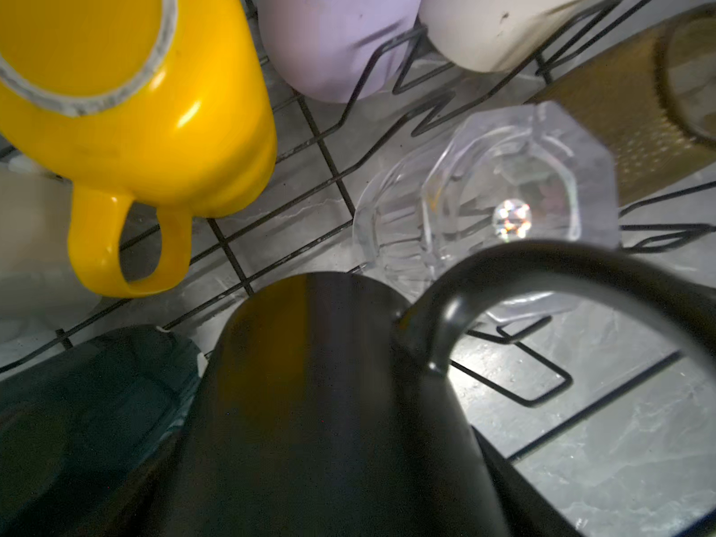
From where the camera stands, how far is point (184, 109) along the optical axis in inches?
3.08

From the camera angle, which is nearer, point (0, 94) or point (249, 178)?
point (0, 94)

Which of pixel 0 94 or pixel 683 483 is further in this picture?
pixel 683 483

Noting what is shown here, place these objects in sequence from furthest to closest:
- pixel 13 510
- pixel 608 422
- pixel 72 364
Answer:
1. pixel 608 422
2. pixel 72 364
3. pixel 13 510

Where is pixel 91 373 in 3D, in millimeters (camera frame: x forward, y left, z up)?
(111, 109, -40)

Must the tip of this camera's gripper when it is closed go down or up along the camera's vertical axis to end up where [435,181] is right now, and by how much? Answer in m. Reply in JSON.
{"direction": "up", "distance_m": 0.077}

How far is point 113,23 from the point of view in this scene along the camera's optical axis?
69 millimetres

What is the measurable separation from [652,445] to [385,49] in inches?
12.98

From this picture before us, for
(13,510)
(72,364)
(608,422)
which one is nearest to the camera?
(13,510)

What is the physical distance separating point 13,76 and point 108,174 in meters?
0.03

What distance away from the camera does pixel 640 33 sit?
125 millimetres

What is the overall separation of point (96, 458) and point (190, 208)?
0.09 m

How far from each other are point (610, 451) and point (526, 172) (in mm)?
258

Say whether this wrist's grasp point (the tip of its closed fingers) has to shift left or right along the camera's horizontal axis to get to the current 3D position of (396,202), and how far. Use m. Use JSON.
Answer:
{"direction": "right", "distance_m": 0.025}

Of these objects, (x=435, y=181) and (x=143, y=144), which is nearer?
(x=143, y=144)

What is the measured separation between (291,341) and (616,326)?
0.27 meters

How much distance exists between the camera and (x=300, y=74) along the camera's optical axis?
0.503 feet

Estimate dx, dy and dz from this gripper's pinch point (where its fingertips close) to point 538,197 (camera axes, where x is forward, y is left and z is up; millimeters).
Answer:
(12, -69, 74)

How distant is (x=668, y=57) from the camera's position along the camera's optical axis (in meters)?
0.12

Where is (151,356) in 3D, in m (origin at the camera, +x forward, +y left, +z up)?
(0.141, 0.105, -0.042)

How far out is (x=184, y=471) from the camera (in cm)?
5.6

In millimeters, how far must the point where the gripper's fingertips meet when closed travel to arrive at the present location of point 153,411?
83

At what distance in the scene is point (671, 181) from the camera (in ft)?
0.45

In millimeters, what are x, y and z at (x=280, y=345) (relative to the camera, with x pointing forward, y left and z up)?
(72, 20, -18)

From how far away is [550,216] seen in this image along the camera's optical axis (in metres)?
0.11

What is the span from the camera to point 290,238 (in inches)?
7.71

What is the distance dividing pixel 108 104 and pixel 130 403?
0.343 feet
